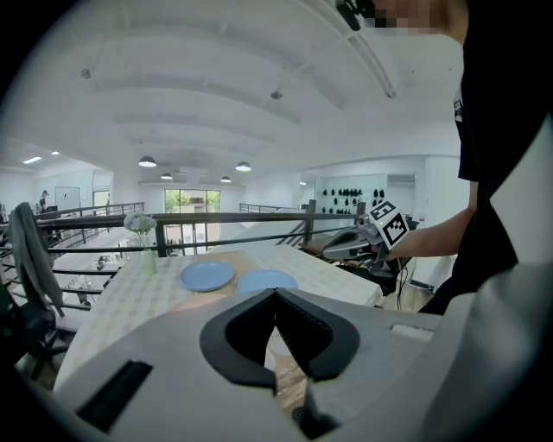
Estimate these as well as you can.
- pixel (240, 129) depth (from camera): 3.31m
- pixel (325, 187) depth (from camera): 4.69m
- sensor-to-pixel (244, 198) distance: 5.77m
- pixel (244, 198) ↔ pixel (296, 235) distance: 4.76m
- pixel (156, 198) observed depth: 4.37m
